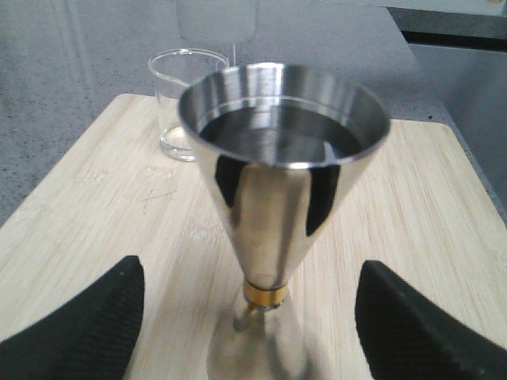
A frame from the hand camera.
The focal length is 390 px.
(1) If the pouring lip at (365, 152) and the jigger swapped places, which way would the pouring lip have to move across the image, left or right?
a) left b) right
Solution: a)
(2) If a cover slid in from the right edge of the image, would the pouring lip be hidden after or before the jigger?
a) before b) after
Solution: a)
